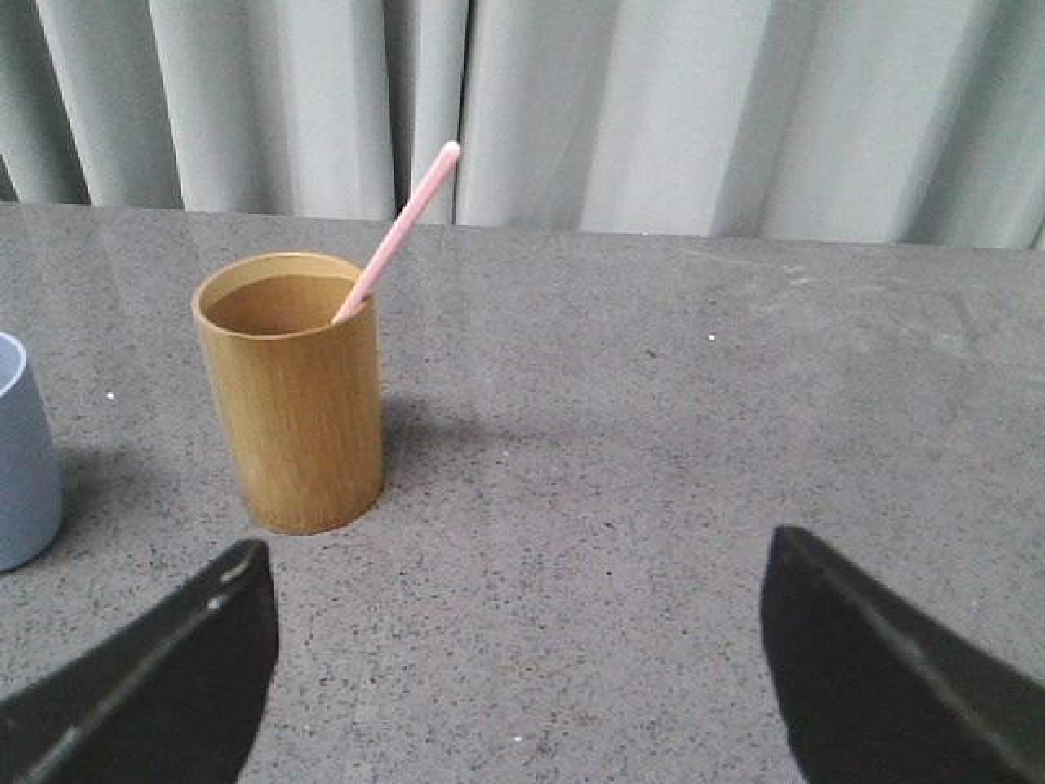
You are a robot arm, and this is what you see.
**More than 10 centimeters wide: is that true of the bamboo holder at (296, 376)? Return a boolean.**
False

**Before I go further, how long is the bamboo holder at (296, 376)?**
14.5 centimeters

